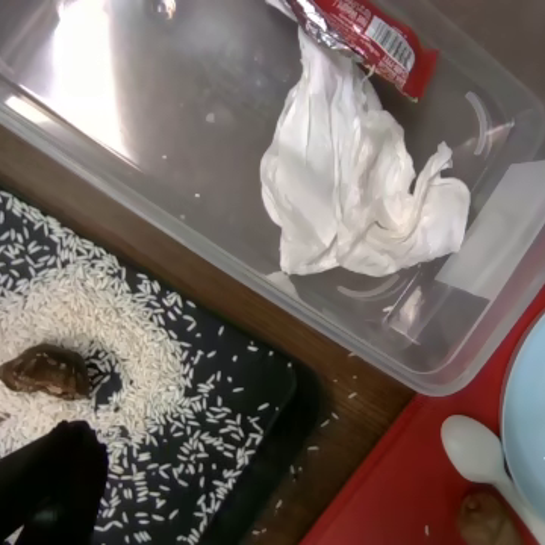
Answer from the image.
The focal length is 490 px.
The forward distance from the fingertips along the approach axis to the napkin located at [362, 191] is 19 cm.
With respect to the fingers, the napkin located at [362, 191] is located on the right.
